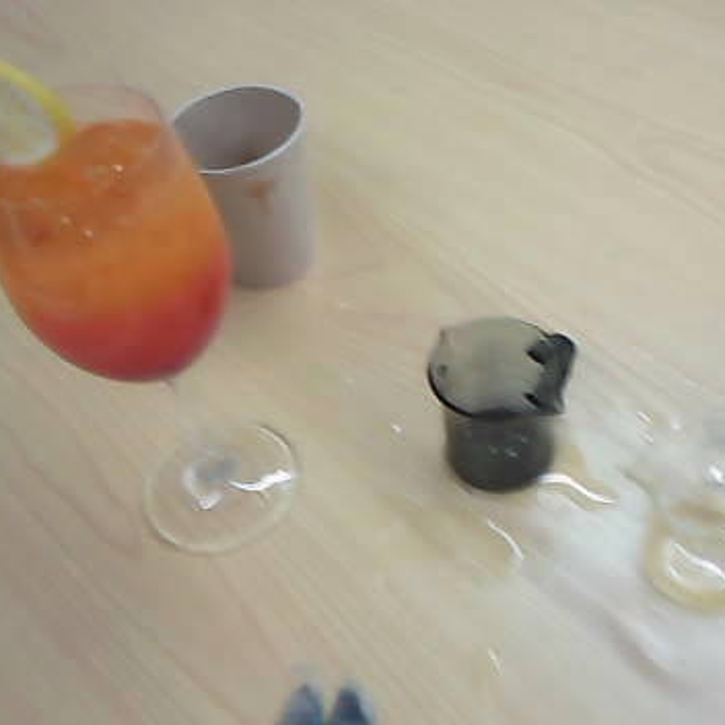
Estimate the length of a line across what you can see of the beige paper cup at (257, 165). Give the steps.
Actual span ≈ 10.9 cm
Edge pixels: (227, 88), (300, 274)
Span in the image = √((300 − 227)² + (274 − 88)²) = 200 px
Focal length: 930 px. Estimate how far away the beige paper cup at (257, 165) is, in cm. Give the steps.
Depth = focal length × actual span ÷ span in the image = 930 × 10.9 ÷ 200 = 50.7 cm
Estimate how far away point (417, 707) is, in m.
0.371
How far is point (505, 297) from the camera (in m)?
0.515
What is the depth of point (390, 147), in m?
0.617
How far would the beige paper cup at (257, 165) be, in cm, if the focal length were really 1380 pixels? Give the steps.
Depth = focal length × actual span ÷ span in the image = 1380 × 10.9 ÷ 200 = 75.2 cm
